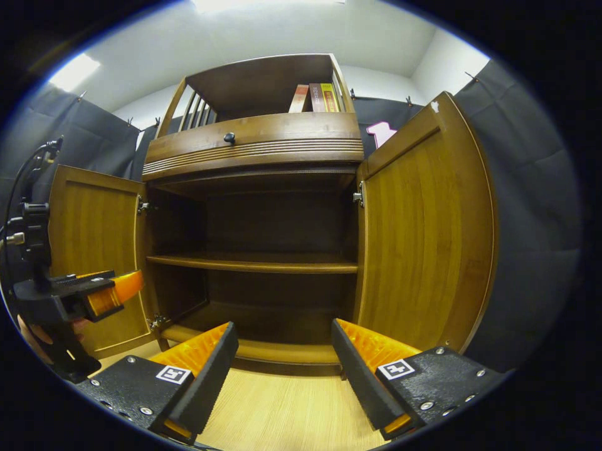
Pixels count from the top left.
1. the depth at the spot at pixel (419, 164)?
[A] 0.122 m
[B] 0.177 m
B
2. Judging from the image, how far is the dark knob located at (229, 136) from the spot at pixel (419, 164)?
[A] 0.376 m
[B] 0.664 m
A
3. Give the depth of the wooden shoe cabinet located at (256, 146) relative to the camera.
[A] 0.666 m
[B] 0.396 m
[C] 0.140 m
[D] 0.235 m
B
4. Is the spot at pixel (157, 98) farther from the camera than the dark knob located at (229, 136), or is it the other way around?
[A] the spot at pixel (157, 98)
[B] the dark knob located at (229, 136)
A
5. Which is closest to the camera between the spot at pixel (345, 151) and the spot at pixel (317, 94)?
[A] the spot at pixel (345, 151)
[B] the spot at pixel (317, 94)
A
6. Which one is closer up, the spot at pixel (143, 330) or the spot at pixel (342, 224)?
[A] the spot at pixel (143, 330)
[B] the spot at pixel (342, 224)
A
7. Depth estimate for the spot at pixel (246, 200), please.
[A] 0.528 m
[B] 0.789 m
B
